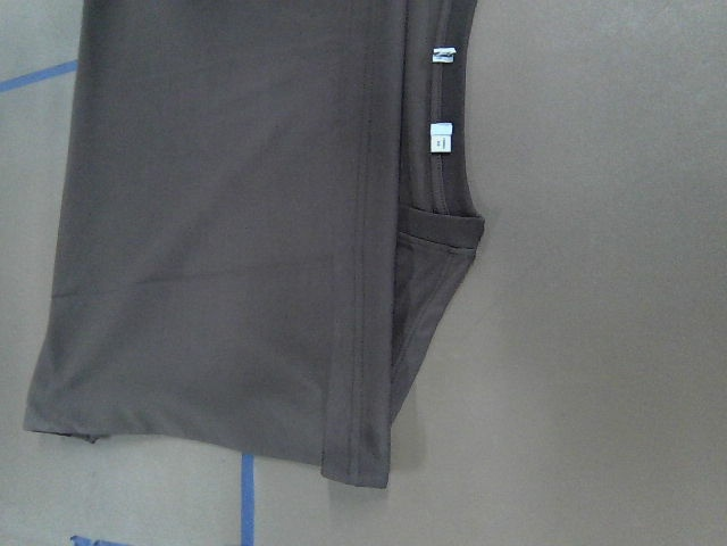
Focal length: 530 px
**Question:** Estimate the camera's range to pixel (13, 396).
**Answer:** 0.432m

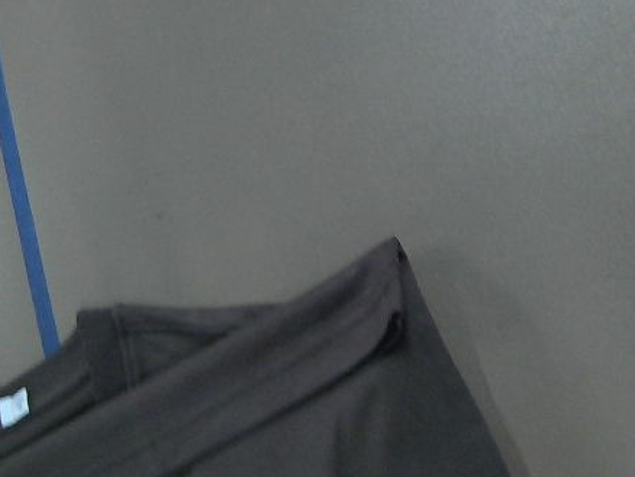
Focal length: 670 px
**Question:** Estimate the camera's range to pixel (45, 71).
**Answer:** 0.351m

